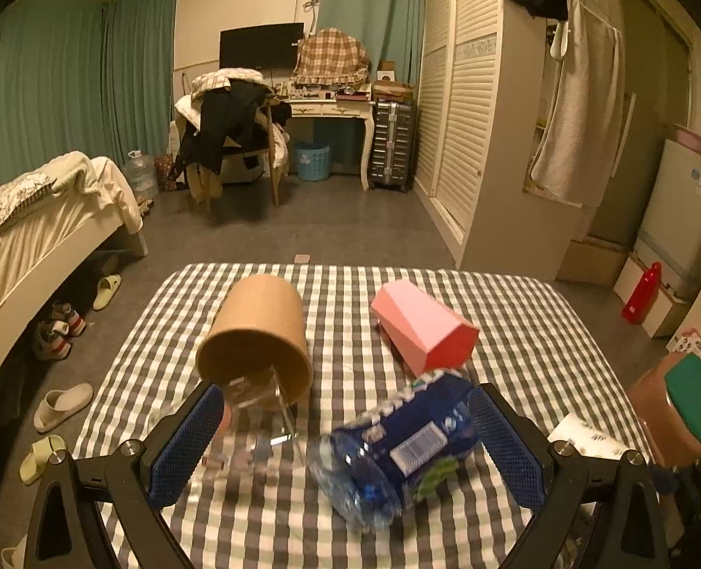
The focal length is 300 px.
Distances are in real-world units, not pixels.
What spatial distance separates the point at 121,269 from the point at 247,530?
5.359 ft

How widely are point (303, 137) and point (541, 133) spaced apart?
2.009 m

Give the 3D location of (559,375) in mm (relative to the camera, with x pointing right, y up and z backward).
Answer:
(235, -99, -266)

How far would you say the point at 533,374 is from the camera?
0.879 ft

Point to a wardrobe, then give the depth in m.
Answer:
(479, 113), 1.180 m

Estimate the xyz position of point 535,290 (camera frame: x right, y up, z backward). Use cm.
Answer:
(28.1, -0.6, -39.6)

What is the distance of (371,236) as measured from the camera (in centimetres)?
163.9

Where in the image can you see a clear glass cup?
[255,419]

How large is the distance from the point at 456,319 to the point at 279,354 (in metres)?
0.143

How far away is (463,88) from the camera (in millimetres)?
1328

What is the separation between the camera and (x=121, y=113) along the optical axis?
214.1 cm

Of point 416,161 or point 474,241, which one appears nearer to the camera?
point 474,241

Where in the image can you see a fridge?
(683, 210)

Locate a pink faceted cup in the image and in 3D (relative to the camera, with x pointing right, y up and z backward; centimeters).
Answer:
[425, 327], at (6.2, -3.5, -24.0)

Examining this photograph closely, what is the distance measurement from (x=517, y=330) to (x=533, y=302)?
0.082 m

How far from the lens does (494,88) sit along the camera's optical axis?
89.8 cm

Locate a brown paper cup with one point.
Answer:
(260, 336)

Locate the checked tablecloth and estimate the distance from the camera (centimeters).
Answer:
[527, 336], 31.5 centimeters

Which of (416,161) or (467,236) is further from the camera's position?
(416,161)

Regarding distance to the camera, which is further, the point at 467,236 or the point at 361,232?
the point at 361,232

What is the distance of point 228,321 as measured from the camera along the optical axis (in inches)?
7.56

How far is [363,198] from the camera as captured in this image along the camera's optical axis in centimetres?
213.1

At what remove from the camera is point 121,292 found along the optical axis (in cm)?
111.2
